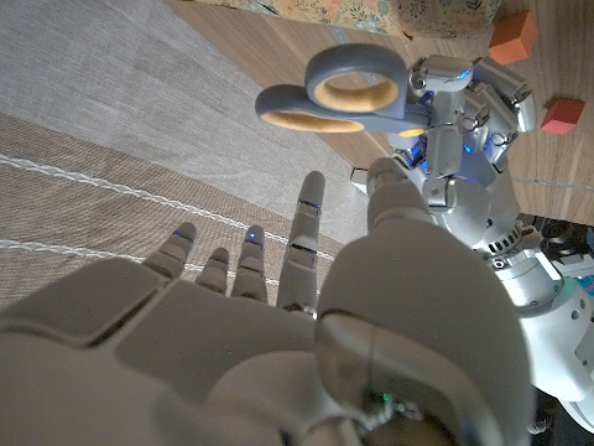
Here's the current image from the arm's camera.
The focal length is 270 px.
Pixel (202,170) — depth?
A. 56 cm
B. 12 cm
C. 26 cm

A

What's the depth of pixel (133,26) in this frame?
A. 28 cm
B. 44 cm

B

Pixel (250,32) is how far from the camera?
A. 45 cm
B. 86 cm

A

